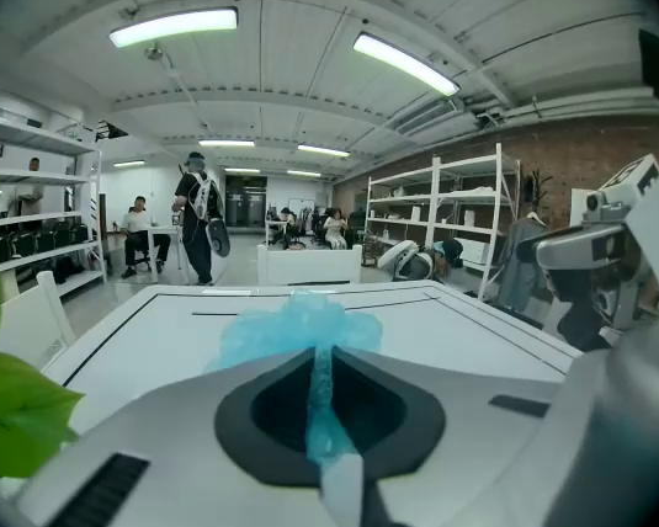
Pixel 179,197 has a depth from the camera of 1.55 meters.
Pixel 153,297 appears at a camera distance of 0.29 meters.
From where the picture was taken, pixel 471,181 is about 2.37 meters away.
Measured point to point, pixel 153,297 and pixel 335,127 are 4.17 meters apart.
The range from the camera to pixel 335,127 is 3.27 meters.
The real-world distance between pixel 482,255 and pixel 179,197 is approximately 3.41 meters.
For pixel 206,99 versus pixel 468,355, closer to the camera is pixel 468,355.
